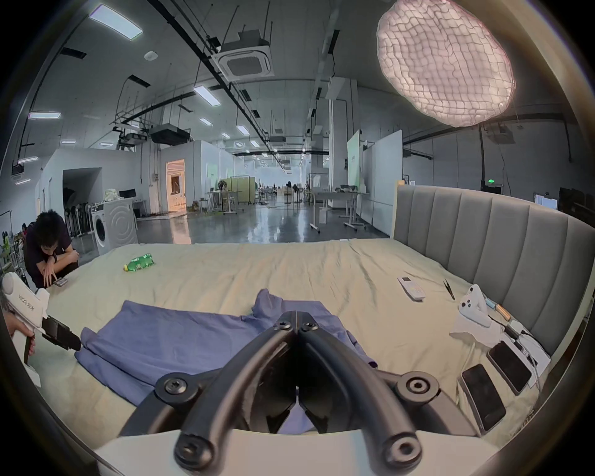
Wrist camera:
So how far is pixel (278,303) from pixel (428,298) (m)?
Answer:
roughly 0.459 meters
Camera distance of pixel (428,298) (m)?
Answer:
roughly 0.432 meters
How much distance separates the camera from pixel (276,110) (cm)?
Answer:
roughly 622.3 centimeters
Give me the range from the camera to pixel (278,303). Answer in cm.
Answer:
roughly 42.0 centimeters
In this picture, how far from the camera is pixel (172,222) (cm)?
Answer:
roughly 448.0 centimeters
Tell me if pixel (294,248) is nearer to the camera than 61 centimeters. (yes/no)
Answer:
no
